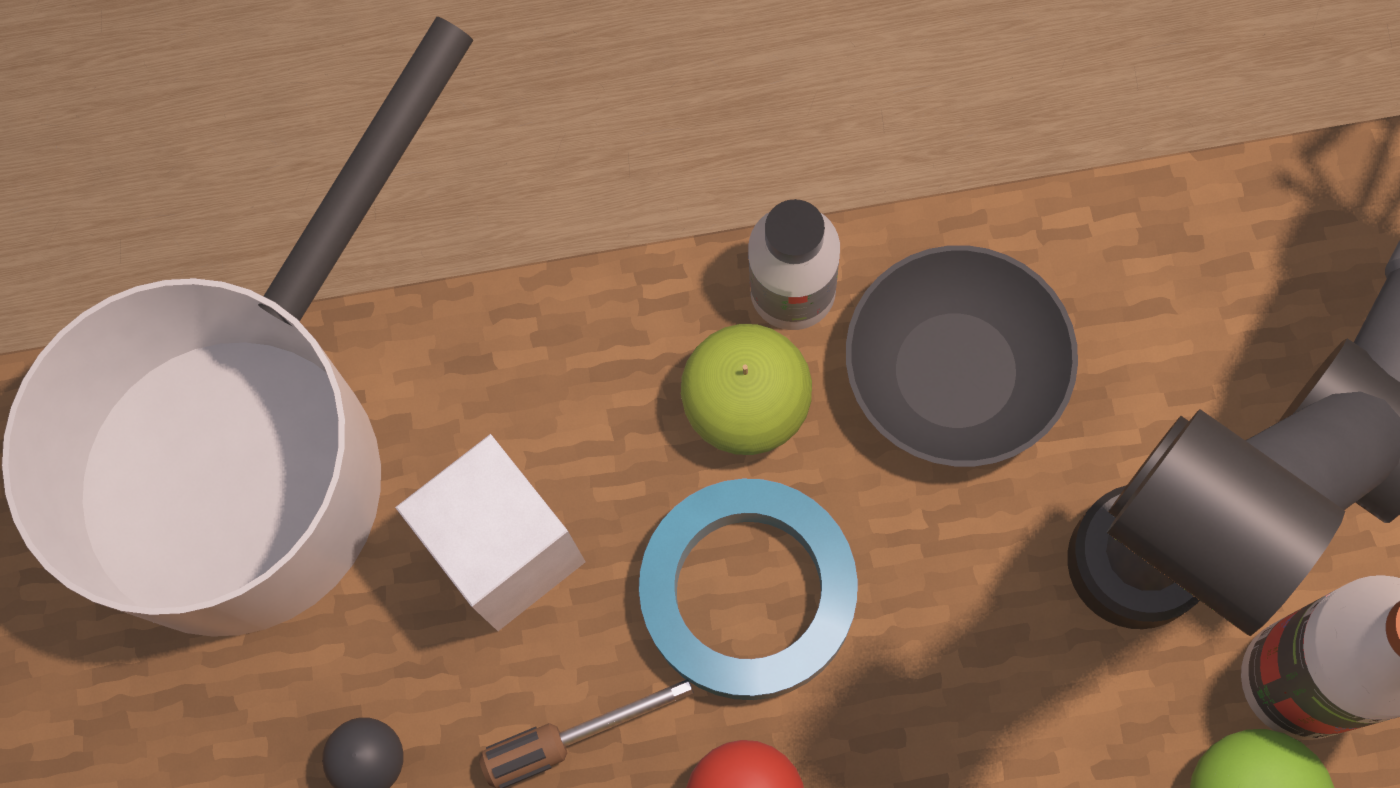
Prompt: Of the two, the spot at pixel (50,153) and the bottle at (793,265), which one is farther back?
Response: spot at pixel (50,153)

Prompt: Of the two, the screwdriver at (552,743) and the spot at pixel (715,224), which one is farther back?
Response: spot at pixel (715,224)

Prompt: Of the two, the spot at pixel (1123,129) and the pot at (213,423), which one is farther back?
Response: spot at pixel (1123,129)

